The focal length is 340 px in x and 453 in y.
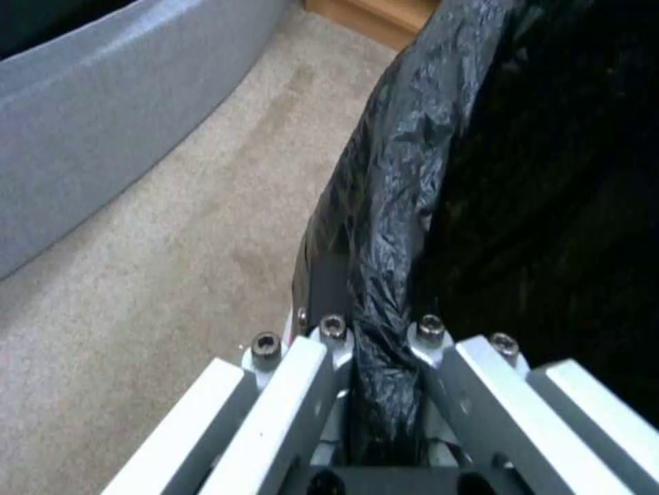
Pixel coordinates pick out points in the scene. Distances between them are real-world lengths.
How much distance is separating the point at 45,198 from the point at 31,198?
16 mm

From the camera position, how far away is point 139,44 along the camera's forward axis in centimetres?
46.5

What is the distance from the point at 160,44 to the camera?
49.6 centimetres

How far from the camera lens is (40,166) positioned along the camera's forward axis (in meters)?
0.422

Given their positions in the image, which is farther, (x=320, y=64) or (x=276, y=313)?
(x=320, y=64)

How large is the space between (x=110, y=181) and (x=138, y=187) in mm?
44

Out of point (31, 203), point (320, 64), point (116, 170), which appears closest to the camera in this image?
point (31, 203)

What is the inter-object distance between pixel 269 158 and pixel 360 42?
0.418 m

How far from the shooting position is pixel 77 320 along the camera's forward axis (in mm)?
440

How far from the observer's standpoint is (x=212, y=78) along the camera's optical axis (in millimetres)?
620

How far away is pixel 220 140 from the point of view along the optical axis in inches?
24.93

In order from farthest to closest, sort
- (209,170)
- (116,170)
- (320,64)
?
(320,64), (209,170), (116,170)

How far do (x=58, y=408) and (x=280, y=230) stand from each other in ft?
1.094

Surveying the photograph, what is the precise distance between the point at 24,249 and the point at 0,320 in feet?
0.236

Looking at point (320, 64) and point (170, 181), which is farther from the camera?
point (320, 64)

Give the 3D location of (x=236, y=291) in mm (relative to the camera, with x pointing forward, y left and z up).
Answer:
(496, 138, -48)

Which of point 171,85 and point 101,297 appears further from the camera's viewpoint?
point 171,85

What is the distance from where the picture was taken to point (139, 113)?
1.671 feet

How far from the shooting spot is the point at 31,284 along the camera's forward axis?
452 millimetres

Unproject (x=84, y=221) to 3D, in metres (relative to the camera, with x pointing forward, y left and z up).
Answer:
(0.507, 0.374, 0.030)

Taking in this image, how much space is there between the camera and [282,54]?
79.3 centimetres

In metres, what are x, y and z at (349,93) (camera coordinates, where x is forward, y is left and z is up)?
(0.769, -0.045, 0.265)

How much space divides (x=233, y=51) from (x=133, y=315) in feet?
1.357
